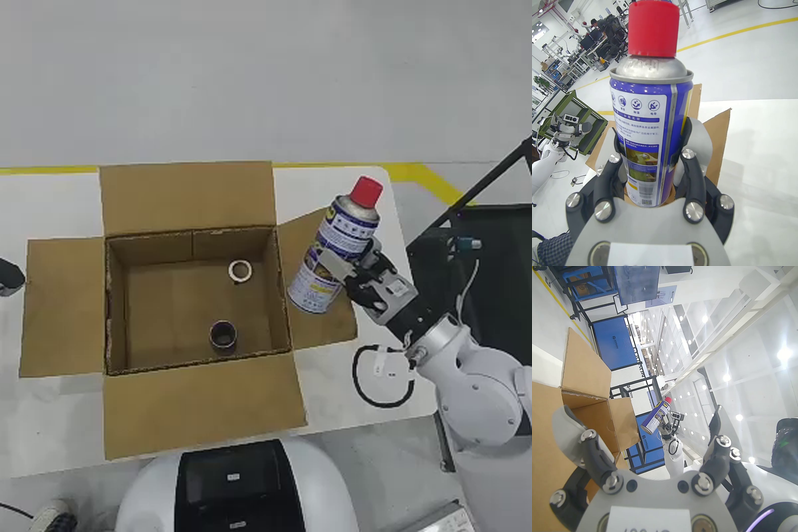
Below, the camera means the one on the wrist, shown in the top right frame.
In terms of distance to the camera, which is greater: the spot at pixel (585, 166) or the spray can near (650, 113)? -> I'd go with the spot at pixel (585, 166).
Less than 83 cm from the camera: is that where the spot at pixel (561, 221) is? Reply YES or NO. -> NO
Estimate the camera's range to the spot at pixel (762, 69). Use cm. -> Estimated at 125.9 cm.
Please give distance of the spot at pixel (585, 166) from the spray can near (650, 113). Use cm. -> Approximately 214.7 cm.
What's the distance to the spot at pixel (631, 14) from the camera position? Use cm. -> Somewhere near 6.2 cm.
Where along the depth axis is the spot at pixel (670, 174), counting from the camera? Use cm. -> 11.9 cm.
